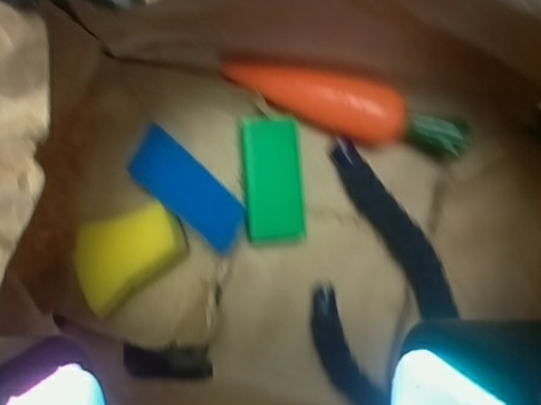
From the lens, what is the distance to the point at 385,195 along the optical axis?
0.681ft

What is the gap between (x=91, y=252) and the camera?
18.5cm

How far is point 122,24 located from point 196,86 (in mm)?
52

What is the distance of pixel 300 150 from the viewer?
222mm

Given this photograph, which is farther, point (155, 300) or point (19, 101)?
point (155, 300)

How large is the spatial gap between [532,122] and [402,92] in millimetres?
68

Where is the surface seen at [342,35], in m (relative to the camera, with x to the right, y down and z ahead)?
(0.035, -0.082, 0.199)

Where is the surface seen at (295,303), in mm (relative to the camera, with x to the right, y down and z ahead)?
(14, 55, 215)

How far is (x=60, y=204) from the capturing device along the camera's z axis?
0.207m

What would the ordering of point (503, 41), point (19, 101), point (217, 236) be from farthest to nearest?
point (217, 236)
point (503, 41)
point (19, 101)

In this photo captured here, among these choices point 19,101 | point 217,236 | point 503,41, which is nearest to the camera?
point 19,101

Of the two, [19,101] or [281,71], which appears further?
[281,71]

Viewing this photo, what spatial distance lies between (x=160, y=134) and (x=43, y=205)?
0.073 m

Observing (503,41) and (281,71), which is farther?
(281,71)

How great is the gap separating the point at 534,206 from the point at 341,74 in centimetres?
12.2

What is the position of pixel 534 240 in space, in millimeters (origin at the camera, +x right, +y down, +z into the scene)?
(138, 19, 211)

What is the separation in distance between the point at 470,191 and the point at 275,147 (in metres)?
0.104

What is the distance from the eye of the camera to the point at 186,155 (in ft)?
0.642

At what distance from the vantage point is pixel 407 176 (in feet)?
0.724

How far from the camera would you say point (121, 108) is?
0.718 feet

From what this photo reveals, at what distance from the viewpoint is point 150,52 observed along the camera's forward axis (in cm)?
21.4

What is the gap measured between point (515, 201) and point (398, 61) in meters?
0.095

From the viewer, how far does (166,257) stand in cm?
19.0
